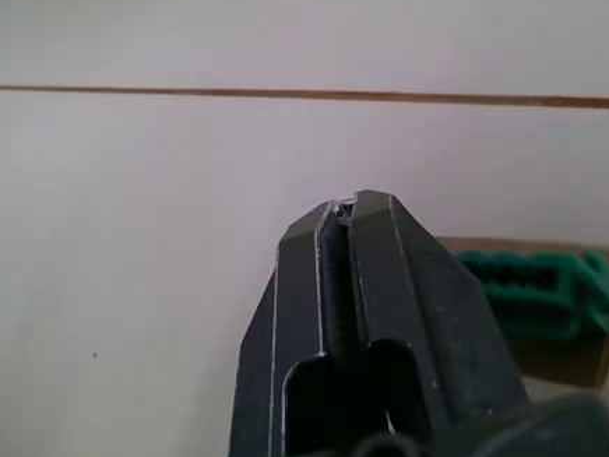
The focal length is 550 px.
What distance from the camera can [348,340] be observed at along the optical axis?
6.9 cm

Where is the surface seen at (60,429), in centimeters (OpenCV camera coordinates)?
(-7.1, 5.8, 16.0)

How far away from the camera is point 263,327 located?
0.073m

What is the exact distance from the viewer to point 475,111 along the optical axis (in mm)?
154

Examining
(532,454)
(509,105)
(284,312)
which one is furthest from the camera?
(509,105)

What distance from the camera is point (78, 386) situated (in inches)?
6.51

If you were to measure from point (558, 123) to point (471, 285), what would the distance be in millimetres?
93

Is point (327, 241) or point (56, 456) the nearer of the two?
point (327, 241)

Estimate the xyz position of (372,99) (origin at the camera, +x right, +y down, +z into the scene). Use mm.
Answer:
(22, -41, 173)

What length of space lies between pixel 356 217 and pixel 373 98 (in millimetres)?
101

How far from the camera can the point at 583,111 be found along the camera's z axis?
140 mm

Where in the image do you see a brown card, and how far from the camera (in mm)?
(570,361), 90 mm

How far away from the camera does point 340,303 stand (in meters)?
0.072

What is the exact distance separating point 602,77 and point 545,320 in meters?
0.087

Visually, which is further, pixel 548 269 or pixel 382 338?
pixel 548 269

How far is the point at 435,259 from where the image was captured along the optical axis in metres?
0.072

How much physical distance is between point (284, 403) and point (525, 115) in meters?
0.116

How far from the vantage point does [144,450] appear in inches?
5.70
